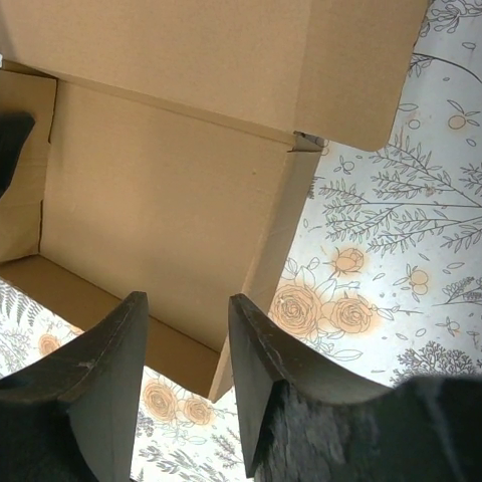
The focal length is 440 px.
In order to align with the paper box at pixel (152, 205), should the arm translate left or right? left
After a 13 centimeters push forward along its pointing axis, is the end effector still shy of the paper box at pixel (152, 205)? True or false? True.
